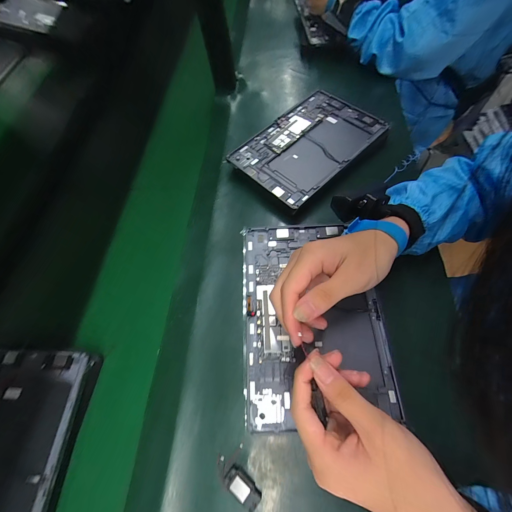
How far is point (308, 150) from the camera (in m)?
0.429
